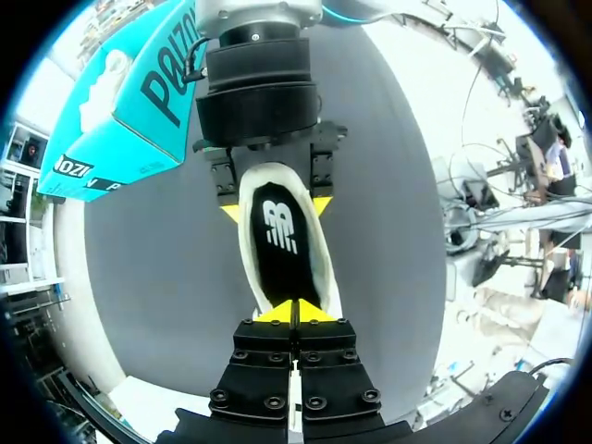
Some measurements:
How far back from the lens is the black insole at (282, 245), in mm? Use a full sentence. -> The black insole at (282, 245) is at a depth of 208 mm.
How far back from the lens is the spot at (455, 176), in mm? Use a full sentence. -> The distance from the camera to the spot at (455, 176) is 711 mm.
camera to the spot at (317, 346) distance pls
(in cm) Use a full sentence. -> The camera is separated from the spot at (317, 346) by 7.1 cm.
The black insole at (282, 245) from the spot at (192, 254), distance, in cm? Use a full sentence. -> The actual distance between the black insole at (282, 245) and the spot at (192, 254) is close to 13.4 cm.
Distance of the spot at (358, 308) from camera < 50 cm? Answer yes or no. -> yes
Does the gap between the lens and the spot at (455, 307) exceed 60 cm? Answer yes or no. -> yes
